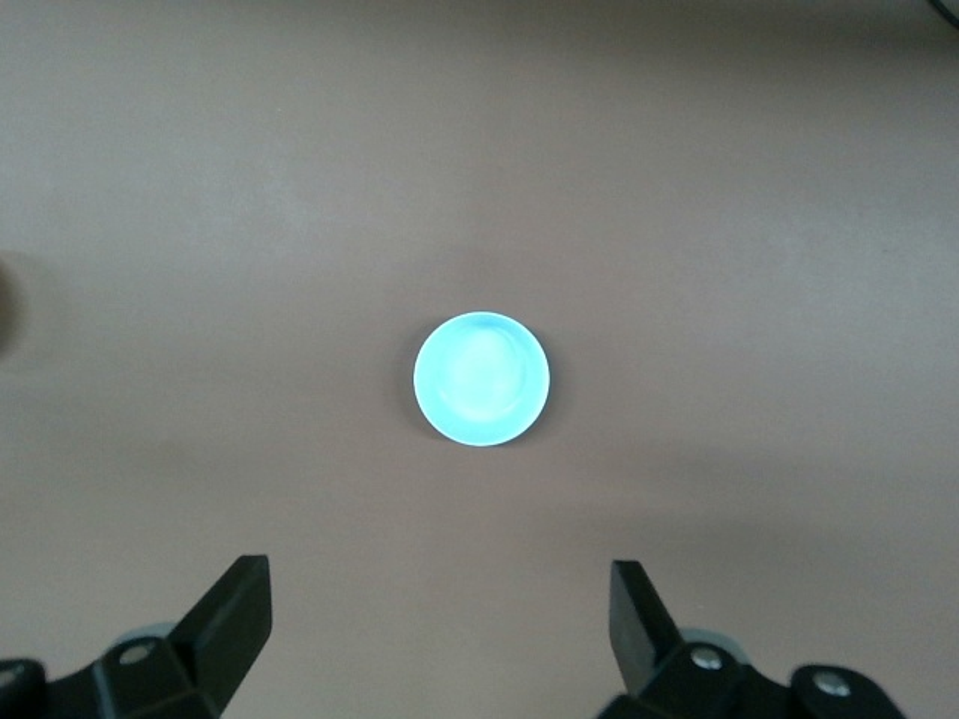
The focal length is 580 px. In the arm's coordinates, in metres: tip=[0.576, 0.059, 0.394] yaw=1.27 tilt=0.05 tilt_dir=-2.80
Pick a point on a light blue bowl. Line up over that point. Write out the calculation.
Light blue bowl: pixel (481, 373)
Where the gripper would land: (481, 393)
Error right in the picture ~ 0.000 m
Error up in the picture ~ 0.019 m
Picture right, in the arm's axes = (cos(yaw), sin(yaw)) = (cos(1.27), sin(1.27)) = (0.296, 0.955)
Picture up, in the arm's axes = (-sin(yaw), cos(yaw)) = (-0.955, 0.296)
Move = error right * picture right + error up * picture up = 0.000 * (0.296, 0.955) + 0.019 * (-0.955, 0.296) = (-0.018, 0.006) m
Goal = tip + move = (0.576, 0.059) + (-0.018, 0.006) = (0.558, 0.065) m
Length of the move = sqrt((-0.018)**2 + 0.006**2) = 0.019 m
Lined up before moving (within 0.02 m)? 0.019 < 0.02, so yes
